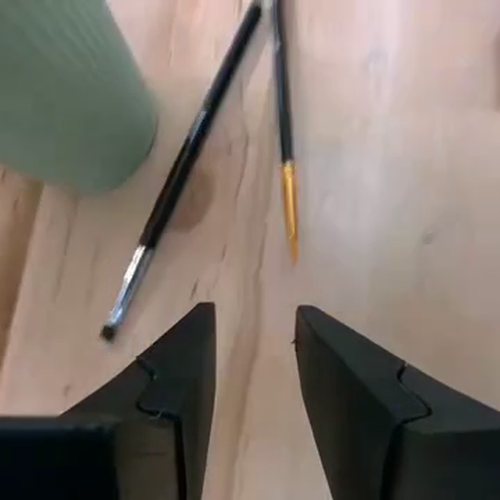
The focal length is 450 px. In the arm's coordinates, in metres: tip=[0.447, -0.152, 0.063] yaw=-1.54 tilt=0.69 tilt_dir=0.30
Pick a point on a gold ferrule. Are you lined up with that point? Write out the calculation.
Gold ferrule: at (289, 196)
Spot straight below the gripper: (274, 350)
Error right in the picture: about 0.009 m
Error up in the picture: about 0.053 m
Picture right, in the arm's axes = (cos(yaw), sin(yaw)) = (cos(-1.54), sin(-1.54)) = (0.031, -1.000)
Picture up, in the arm's axes = (-sin(yaw), cos(yaw)) = (1.000, 0.031)
Move = error right * picture right + error up * picture up = 0.009 * (0.031, -1.000) + 0.053 * (1.000, 0.031) = (0.053, -0.007) m
Goal = tip + move = (0.447, -0.152) + (0.053, -0.007) = (0.500, -0.159) m
Length of the move = sqrt(0.053^2 + (-0.007)^2) = 0.053 m
Lined up (within 0.02 m)? 0.053 >= 0.02, so no
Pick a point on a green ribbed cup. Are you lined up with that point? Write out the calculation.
Green ribbed cup: at (4, 84)
Spot straight below the gripper: (274, 350)
Error right in the picture: about -0.052 m
Error up in the picture: about 0.056 m
Picture right, in the arm's axes = (cos(yaw), sin(yaw)) = (cos(-1.54), sin(-1.54)) = (0.031, -1.000)
Picture up, in the arm's axes = (-sin(yaw), cos(yaw)) = (1.000, 0.031)
Move = error right * picture right + error up * picture up = -0.052 * (0.031, -1.000) + 0.056 * (1.000, 0.031) = (0.054, 0.054) m
Goal = tip + move = (0.447, -0.152) + (0.054, 0.054) = (0.501, -0.098) m
Length of the move = sqrt(0.054^2 + 0.054^2) = 0.076 m
Lined up (within 0.02 m)? 0.076 >= 0.02, so no
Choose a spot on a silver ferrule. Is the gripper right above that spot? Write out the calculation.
Silver ferrule: at (135, 275)
Spot straight below the gripper: (274, 350)
Error right in the picture: about -0.050 m
Error up in the picture: about 0.030 m
Picture right, in the arm's axes = (cos(yaw), sin(yaw)) = (cos(-1.54), sin(-1.54)) = (0.031, -1.000)
Picture up, in the arm's axes = (-sin(yaw), cos(yaw)) = (1.000, 0.031)
Move = error right * picture right + error up * picture up = -0.050 * (0.031, -1.000) + 0.030 * (1.000, 0.031) = (0.028, 0.051) m
Goal = tip + move = (0.447, -0.152) + (0.028, 0.051) = (0.475, -0.101) m
Length of the move = sqrt(0.028^2 + 0.051^2) = 0.058 m
Lined up (within 0.02 m)? 0.058 >= 0.02, so no
